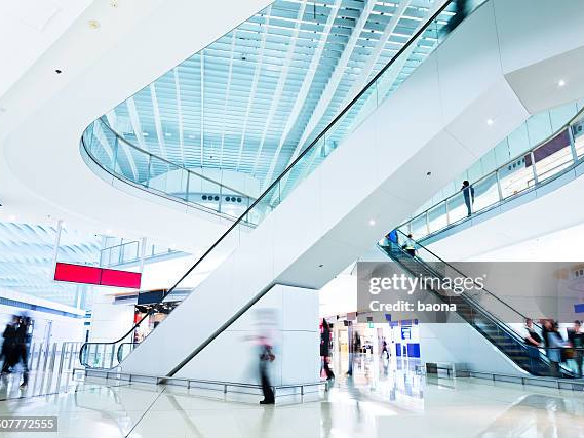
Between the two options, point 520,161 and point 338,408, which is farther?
point 520,161

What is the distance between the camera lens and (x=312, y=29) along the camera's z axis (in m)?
8.67

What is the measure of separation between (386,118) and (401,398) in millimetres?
4725

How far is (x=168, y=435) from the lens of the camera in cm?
447

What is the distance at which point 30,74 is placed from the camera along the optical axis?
5831mm

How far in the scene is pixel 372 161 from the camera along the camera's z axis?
634cm

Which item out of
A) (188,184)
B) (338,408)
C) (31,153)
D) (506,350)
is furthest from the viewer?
(188,184)

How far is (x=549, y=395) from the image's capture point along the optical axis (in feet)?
24.7

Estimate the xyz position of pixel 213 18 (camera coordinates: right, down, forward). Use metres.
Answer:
(-0.93, -2.38, 5.01)

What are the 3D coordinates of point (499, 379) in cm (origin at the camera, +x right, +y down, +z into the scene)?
(487, 376, 976)

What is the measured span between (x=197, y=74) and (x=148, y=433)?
27.1 ft

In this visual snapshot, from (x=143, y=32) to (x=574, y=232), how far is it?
11.4 m

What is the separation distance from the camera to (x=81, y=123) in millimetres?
7360

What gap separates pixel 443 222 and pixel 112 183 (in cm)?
1033

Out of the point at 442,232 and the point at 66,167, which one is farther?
the point at 442,232

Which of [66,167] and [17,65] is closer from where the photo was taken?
[17,65]

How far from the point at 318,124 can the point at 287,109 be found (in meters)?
1.03

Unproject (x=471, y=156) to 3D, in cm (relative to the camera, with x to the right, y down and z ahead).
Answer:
(262, -91, 606)

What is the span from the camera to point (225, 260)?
8515 millimetres

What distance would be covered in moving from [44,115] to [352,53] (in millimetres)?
6325

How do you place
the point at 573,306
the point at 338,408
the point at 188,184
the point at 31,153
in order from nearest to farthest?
the point at 338,408
the point at 31,153
the point at 188,184
the point at 573,306

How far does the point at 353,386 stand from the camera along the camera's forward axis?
358 inches

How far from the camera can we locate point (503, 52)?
16.4 feet
